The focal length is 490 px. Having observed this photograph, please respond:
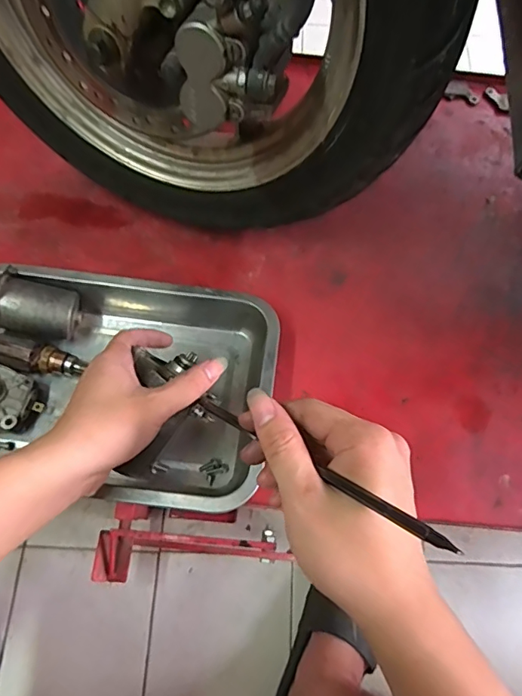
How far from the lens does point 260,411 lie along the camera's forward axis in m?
0.28

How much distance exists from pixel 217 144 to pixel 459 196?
31.3cm

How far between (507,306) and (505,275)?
0.04 meters

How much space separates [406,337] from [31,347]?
381mm

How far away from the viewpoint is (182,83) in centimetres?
32.5

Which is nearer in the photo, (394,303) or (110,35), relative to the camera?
(110,35)

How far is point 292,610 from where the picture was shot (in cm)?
71.3

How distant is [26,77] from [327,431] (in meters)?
0.44

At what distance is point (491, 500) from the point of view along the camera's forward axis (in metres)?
0.47

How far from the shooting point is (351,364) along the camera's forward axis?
0.52 metres

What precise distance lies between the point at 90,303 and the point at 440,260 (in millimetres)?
395

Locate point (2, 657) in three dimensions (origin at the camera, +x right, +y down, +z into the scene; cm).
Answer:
(-35.4, 42.3, 67.5)

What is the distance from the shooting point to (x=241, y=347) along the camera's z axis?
51.2 cm

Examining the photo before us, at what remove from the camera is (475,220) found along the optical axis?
1.952 feet

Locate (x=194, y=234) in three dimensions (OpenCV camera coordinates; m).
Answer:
(-0.076, -0.132, 0.571)

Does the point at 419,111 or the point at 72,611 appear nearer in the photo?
the point at 419,111

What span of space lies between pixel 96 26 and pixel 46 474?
29.1cm

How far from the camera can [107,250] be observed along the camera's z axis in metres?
0.56

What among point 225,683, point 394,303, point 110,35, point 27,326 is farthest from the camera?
point 225,683

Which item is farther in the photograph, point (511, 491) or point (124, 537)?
point (124, 537)

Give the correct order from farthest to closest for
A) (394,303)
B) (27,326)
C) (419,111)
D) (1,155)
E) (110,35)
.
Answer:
(1,155) → (394,303) → (27,326) → (419,111) → (110,35)

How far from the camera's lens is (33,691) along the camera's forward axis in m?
0.66

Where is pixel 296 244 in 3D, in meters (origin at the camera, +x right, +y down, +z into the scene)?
(0.040, -0.119, 0.569)
